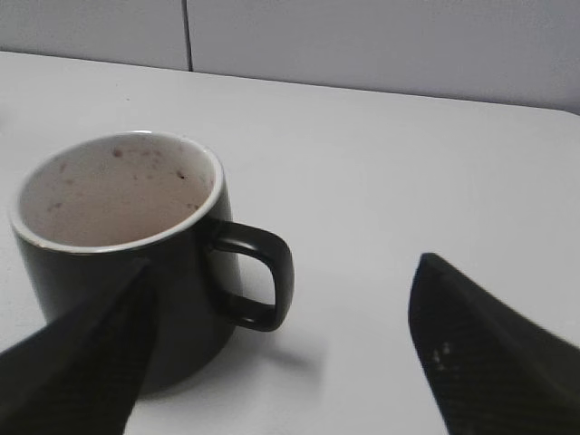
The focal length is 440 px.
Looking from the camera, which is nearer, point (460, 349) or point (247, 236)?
point (460, 349)

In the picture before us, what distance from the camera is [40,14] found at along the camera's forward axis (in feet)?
1.451

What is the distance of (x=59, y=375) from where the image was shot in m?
0.071

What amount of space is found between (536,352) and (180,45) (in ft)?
1.421

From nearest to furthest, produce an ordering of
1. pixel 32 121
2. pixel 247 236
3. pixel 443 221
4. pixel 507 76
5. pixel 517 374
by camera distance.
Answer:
pixel 517 374
pixel 247 236
pixel 443 221
pixel 32 121
pixel 507 76

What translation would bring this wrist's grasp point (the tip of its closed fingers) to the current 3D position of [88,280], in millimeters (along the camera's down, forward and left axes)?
(2, 31, 68)

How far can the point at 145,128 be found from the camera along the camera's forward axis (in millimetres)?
371

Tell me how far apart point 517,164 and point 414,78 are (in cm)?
13.2

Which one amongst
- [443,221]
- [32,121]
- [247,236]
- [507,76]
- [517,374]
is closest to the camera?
[517,374]

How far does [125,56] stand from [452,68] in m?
0.324

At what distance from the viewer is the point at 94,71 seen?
0.446 metres

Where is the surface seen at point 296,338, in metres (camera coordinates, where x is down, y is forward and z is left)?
(0.070, 0.226, -0.003)

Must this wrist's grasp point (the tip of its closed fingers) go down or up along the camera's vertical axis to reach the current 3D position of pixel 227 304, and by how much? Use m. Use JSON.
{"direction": "down", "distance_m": 0.020}

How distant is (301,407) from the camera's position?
20.0 centimetres

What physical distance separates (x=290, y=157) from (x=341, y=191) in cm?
5.5

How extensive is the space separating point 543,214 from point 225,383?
240mm

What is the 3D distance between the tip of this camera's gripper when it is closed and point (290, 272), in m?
0.057

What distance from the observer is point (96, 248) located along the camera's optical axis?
14.9 centimetres

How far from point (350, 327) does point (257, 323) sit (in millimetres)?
61

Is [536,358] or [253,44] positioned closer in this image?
[536,358]

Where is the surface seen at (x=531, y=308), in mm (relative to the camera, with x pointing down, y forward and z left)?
(59, 247, -132)

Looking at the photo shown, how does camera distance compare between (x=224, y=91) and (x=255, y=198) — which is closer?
(x=255, y=198)

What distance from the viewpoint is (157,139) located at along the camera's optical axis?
0.207m

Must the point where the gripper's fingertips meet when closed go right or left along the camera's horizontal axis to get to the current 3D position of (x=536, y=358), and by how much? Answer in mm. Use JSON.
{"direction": "right", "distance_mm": 41}

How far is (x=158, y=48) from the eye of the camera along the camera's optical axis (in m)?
0.446

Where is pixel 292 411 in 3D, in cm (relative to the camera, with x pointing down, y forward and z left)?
(9.4, 19.8, 0.0)

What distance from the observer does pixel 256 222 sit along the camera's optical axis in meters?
0.291
